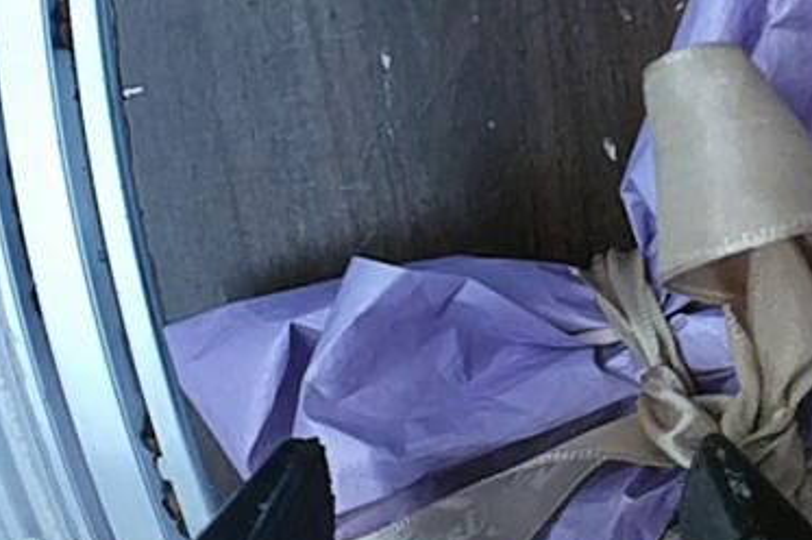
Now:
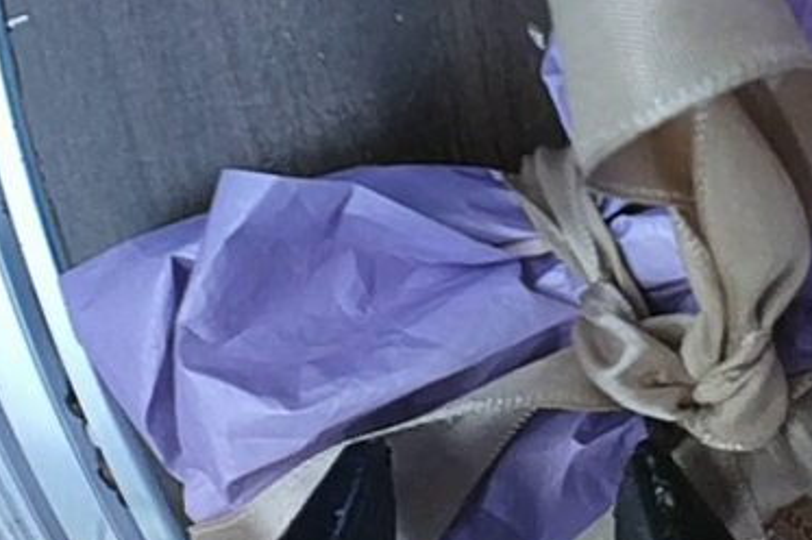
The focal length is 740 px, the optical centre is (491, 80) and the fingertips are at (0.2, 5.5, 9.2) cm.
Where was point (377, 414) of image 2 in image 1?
[469, 465]
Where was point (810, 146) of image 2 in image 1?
out of view
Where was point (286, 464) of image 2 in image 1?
[386, 503]
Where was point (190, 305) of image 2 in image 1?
[317, 368]
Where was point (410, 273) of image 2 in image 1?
[498, 349]
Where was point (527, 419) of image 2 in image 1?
[592, 471]
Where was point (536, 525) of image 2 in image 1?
out of view
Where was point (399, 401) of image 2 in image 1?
[489, 455]
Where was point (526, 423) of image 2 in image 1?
[589, 475]
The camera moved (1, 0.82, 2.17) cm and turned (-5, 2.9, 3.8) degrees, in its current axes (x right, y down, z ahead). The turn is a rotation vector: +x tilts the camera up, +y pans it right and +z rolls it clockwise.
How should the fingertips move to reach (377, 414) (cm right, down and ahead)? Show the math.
In image 1: (469, 465)
Lens distortion: too large to triangulate
Depth ≈ 9.7 cm
Right of the camera ≈ -1.6 cm
Down from the camera ≈ 4.8 cm
From the fingertips = (right, down, depth) − fingertips = (-1.6, 4.8, 9.7) − (0.2, 5.5, 9.2) = (-1.8, -0.7, 0.5) cm
Would closing now pinch that exact spot? maybe
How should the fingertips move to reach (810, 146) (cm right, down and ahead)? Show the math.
In image 1: out of view, so can't triangulate
Depth ≈ 8.6 cm
Right of the camera ≈ 4.0 cm
Down from the camera ≈ 0.8 cm
From the fingertips = (right, down, depth) − fingertips = (4.0, 0.8, 8.6) − (0.2, 5.5, 9.2) = (3.8, -4.7, -0.6) cm
Would closing now pinch that exact spot? no
